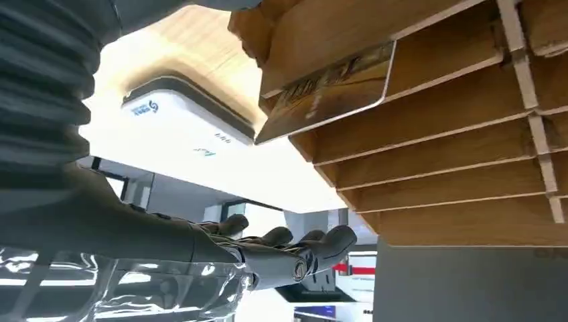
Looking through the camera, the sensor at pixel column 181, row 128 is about 28.9 cm away.
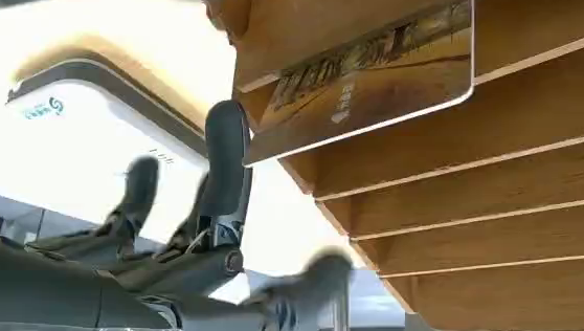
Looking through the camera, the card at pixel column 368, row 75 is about 10.6 cm away.
